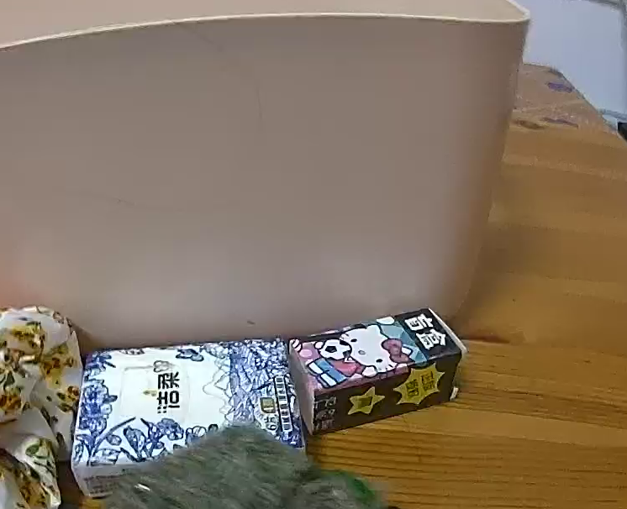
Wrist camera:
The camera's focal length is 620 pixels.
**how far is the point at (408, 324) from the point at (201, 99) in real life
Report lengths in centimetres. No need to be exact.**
about 9 centimetres

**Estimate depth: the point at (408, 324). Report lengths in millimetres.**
about 196 millimetres

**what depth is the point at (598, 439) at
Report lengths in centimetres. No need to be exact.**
about 19 centimetres

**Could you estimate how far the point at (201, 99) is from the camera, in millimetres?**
about 152 millimetres

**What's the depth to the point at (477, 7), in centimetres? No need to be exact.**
about 23 centimetres

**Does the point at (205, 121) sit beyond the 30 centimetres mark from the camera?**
no

